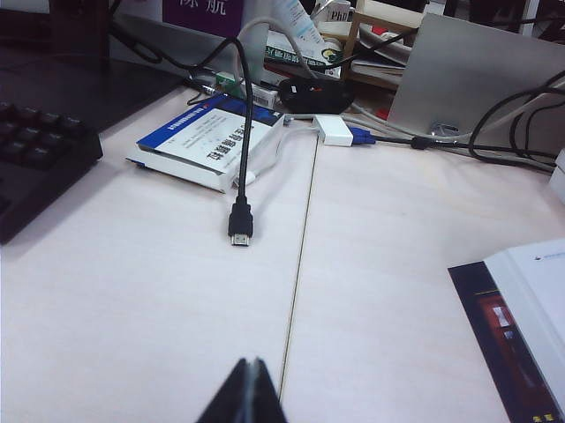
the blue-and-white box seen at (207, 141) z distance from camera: 42.8 centimeters
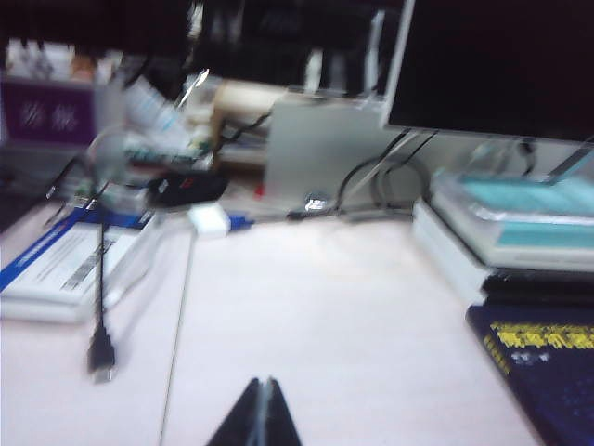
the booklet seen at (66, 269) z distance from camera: 42.9 centimeters
